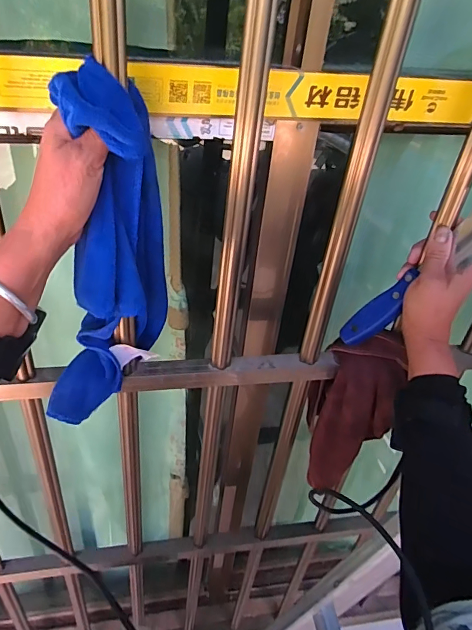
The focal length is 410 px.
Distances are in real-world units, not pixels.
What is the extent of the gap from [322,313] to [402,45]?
0.888ft

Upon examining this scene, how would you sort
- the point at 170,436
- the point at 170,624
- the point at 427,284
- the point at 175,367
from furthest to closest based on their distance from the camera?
the point at 170,624 → the point at 170,436 → the point at 175,367 → the point at 427,284

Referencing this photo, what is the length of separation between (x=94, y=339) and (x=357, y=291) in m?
0.483

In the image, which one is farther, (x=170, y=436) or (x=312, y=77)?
(x=170, y=436)

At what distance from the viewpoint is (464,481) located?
388 millimetres

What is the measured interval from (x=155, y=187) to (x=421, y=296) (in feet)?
0.966

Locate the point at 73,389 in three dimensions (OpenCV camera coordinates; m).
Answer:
(-0.180, 0.081, 0.446)

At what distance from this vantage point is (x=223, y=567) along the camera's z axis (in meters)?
1.094

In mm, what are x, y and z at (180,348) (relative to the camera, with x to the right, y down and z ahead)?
(-101, 58, 729)

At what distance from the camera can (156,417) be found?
2.822 ft

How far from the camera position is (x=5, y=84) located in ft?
1.106

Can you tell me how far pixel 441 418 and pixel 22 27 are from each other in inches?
22.92

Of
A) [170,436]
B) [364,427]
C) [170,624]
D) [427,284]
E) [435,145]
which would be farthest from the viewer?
[170,624]

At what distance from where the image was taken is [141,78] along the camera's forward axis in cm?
35.6

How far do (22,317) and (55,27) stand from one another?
341mm

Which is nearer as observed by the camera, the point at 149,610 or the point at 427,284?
the point at 427,284

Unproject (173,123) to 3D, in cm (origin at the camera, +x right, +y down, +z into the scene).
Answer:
(-6.3, -19.1, 39.5)

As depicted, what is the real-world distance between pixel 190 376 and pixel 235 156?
0.260m

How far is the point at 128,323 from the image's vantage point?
0.445 m

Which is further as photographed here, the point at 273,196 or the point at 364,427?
the point at 364,427

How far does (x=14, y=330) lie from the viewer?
1.018 ft

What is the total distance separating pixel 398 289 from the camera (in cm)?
48.4

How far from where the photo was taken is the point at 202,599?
43.26 inches
